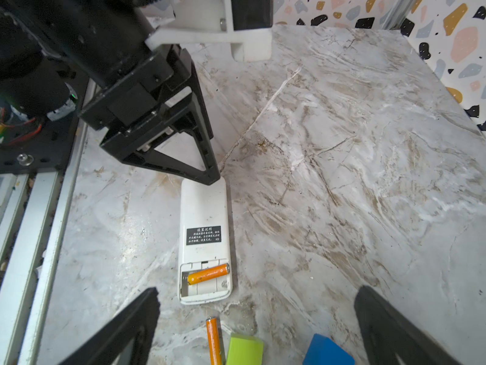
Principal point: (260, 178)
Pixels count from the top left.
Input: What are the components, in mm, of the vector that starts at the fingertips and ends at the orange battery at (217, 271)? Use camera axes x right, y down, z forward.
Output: (-40, 37, 115)
